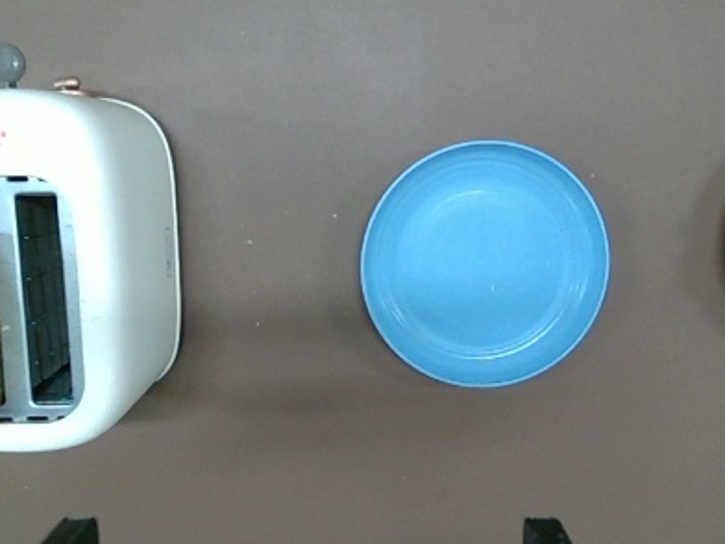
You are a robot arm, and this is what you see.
- Suppose a camera move to centre the toaster is too large. Which side of centre will the toaster end up on, left or right?
= right
- For the blue plate located at (x=487, y=265) to come early in a sideways sweep across the picture, which side should the sweep start on, right or left?
= right
